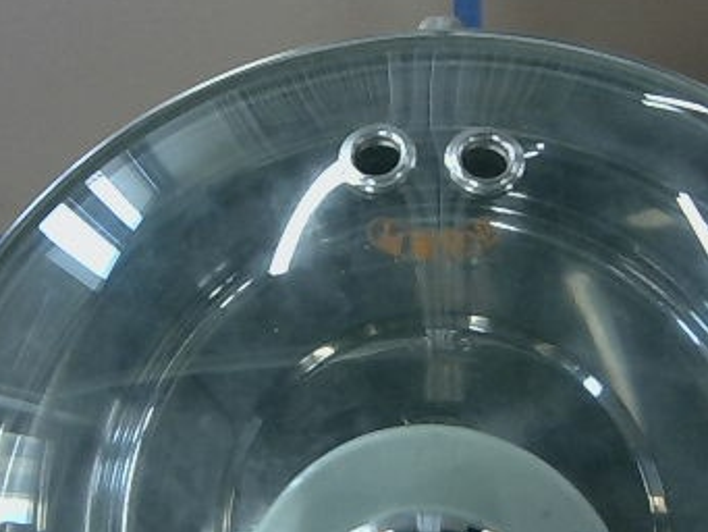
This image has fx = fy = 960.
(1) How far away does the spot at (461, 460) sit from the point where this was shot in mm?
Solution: Approximately 172 millimetres
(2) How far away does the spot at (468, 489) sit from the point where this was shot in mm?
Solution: Approximately 167 millimetres
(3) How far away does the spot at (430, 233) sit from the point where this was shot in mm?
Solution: Approximately 230 millimetres
